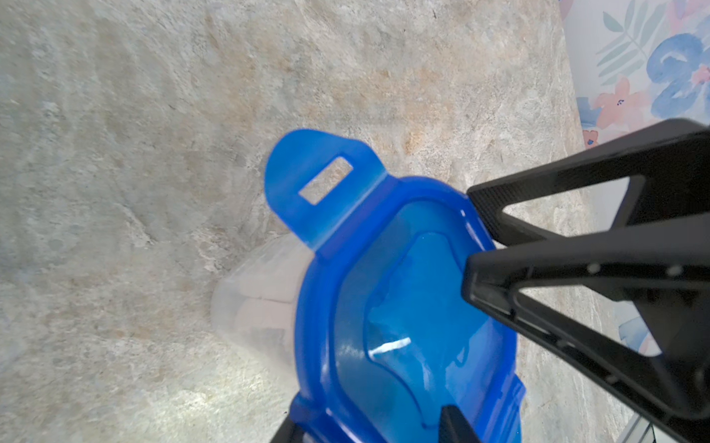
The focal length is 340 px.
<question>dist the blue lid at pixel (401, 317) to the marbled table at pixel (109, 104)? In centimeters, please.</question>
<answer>Around 18.9cm, point to point.</answer>
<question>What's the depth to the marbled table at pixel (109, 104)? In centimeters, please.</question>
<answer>Maybe 18.8cm.</answer>
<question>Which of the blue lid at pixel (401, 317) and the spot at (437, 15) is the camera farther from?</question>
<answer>The spot at (437, 15) is the farther one.</answer>
